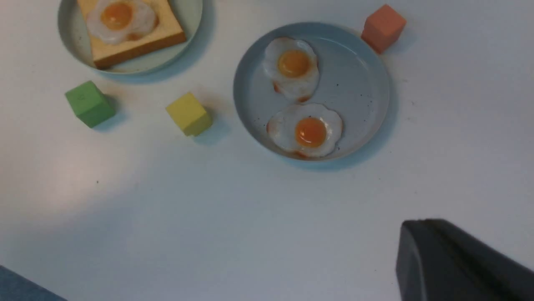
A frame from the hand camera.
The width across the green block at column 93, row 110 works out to 0.038 meters.
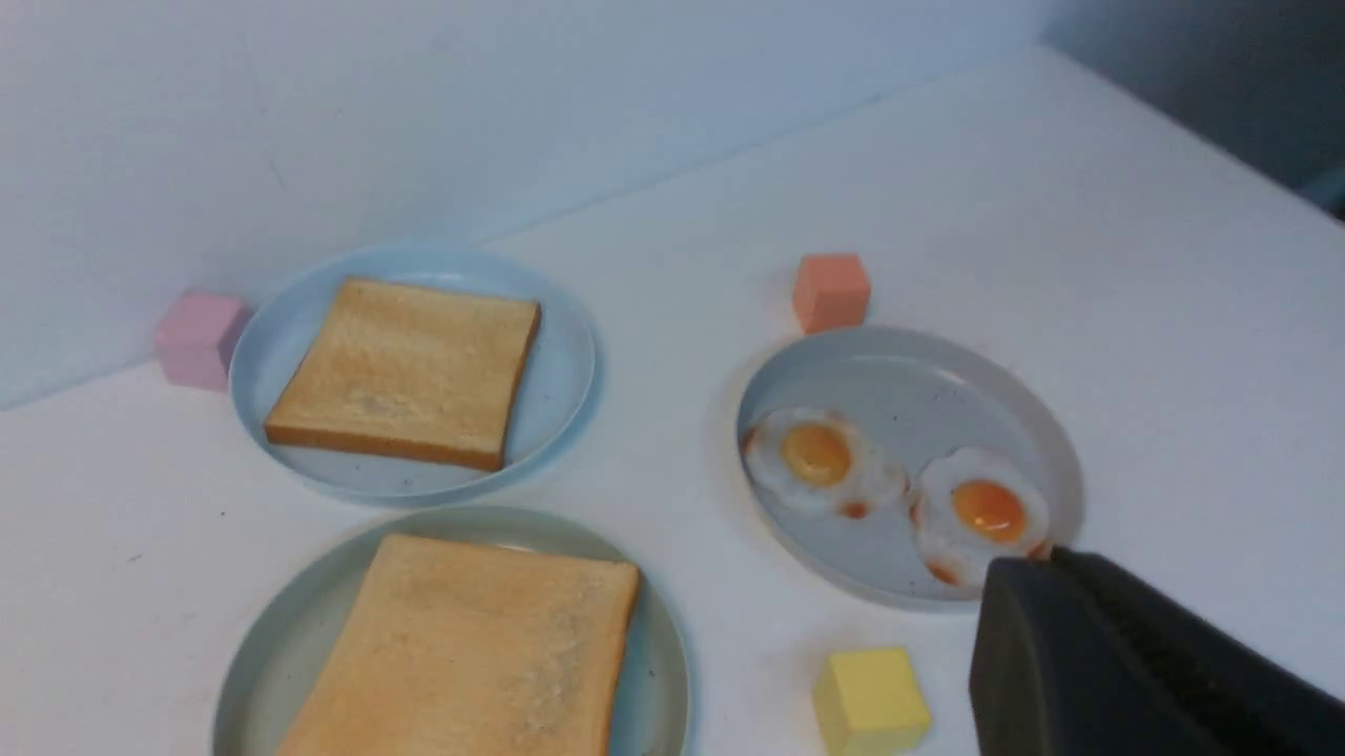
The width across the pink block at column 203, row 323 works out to 0.038 meters.
